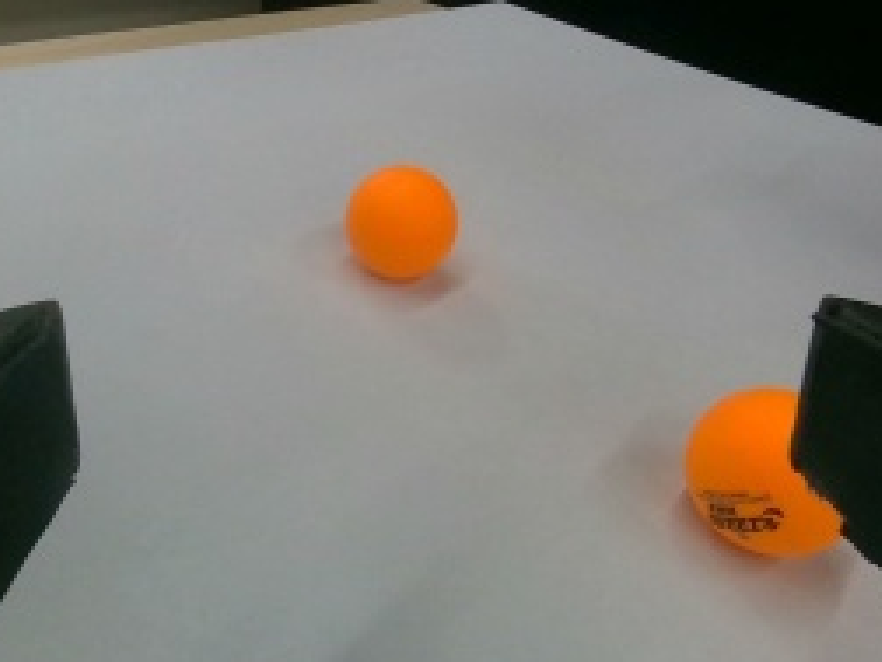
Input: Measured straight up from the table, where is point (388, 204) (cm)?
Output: 3.1
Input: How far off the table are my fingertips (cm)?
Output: 8.2
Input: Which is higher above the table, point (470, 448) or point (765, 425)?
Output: point (765, 425)
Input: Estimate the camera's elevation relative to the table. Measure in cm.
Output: 15.0
